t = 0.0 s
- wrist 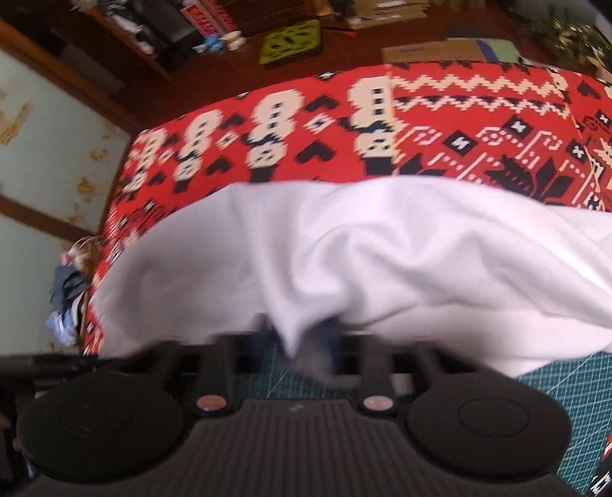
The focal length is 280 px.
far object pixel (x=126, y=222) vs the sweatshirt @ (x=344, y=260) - Pixel (x=126, y=222)
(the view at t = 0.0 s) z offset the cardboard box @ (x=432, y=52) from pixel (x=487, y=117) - 65.4 centimeters
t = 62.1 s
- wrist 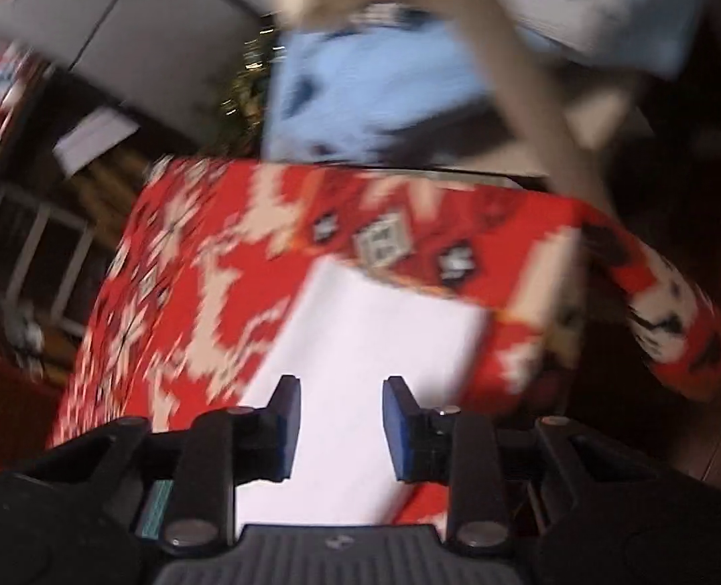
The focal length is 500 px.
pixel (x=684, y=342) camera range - 26.7 centimeters
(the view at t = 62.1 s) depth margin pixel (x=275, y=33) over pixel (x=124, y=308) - 98.3 centimeters
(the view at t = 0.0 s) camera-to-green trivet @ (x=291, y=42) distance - 122.0 centimeters
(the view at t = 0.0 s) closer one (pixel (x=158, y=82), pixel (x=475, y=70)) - Pixel (x=475, y=70)
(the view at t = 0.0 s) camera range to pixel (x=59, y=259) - 108.4 centimeters
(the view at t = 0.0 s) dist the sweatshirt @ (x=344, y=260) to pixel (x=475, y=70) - 30.5 centimeters
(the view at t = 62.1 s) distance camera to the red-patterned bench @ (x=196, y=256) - 41.4 centimeters
